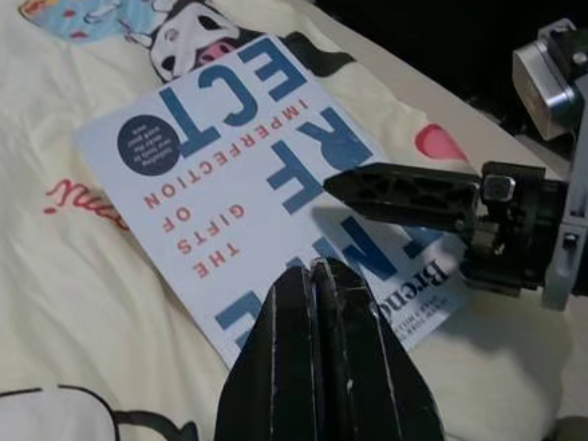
**Question:** what is distance of pixel column 165, row 267 to the camera
Report lengths in mm.
**Answer:** It's about 302 mm away.

**Question:** what is distance of pixel column 12, row 245 to the camera
Report lengths in mm.
**Answer:** It's about 293 mm away.

**Question:** what is distance of pixel column 291, row 216 to the camera
Report lengths in mm.
**Answer:** It's about 319 mm away.

**Question:** what is distance of pixel column 285, row 154 to the camera
Report lengths in mm.
**Answer:** It's about 331 mm away.

**Question:** what is distance of pixel column 213, row 174 to the camera
Report lengths in mm.
**Answer:** It's about 323 mm away.

**Question:** what is distance of pixel column 157, row 286 to the camera
Report lengths in mm.
**Answer:** It's about 298 mm away.

**Question:** Say the depth of pixel column 0, row 386. Report lengths in mm.
**Answer:** Somewhere near 235 mm.

**Question:** Please estimate how far pixel column 12, row 245 lies from pixel column 0, row 386. Report lengths in mm.
**Answer:** ~86 mm

